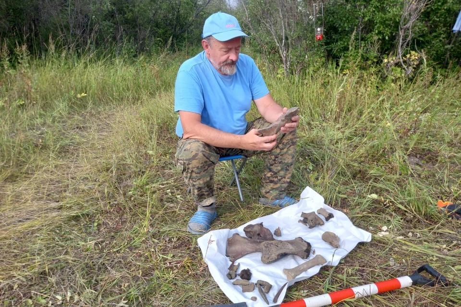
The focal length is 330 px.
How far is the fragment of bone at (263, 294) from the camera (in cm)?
190.9
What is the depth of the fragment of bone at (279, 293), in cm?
189.6
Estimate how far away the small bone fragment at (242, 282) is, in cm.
199.9
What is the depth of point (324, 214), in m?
2.55
